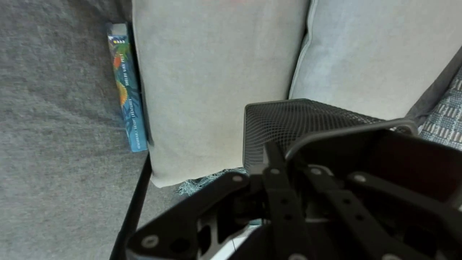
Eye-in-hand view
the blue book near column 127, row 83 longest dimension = 26.1 cm
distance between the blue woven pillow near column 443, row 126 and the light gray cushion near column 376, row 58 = 56.1 cm
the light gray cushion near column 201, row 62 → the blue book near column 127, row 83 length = 16.0 cm
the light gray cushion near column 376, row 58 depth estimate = 40.6 cm
